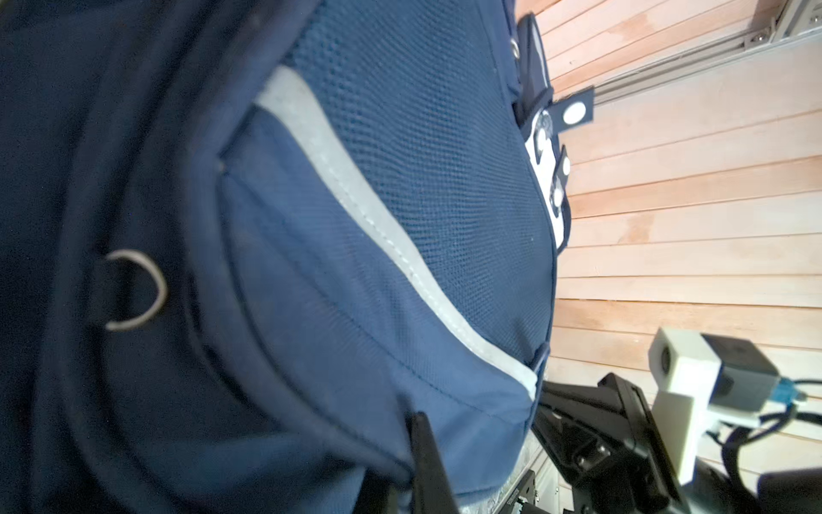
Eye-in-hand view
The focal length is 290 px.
**Question:** In the wrist cam view, is the bag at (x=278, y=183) up or down from where the gripper points, and by how much? Reply in plain English.
**Answer:** For the arm to point straight at the bag, its up/down shift in the gripper's own frame is 7.7 cm up.

**Question:** To grab the bag, do I steer left or right? Reply in plain English.
**Answer:** Horizontally, the bag is offset from the gripper to the left.

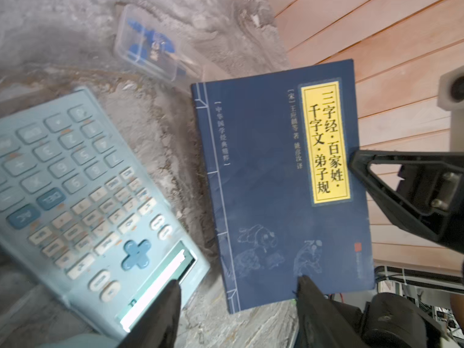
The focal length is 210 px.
**Question:** In the wrist cam view, is the navy book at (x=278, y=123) up or down from where the gripper points, and by how much? Reply in plain English.
**Answer:** For the arm to point straight at the navy book, its up/down shift in the gripper's own frame is 4.3 cm up.

**Question:** To grab the navy book, do I steer left or right? Reply in plain English.
**Answer:** Horizontally, the navy book is offset from the gripper to the right.

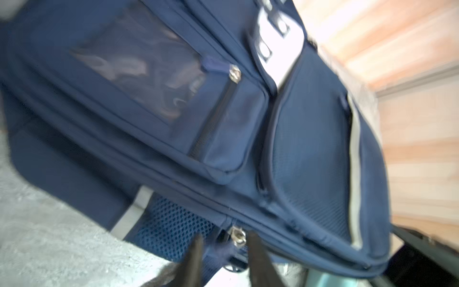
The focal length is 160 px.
**Question:** In the wrist cam view, is the bag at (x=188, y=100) up or down from where the gripper points, and by how much? Reply in plain English.
**Answer:** For the arm to point straight at the bag, its up/down shift in the gripper's own frame is 6.2 cm up.

**Question:** To grab the bag, do I steer left or right? Reply in plain English.
**Answer:** Horizontally, the bag is offset from the gripper to the left.

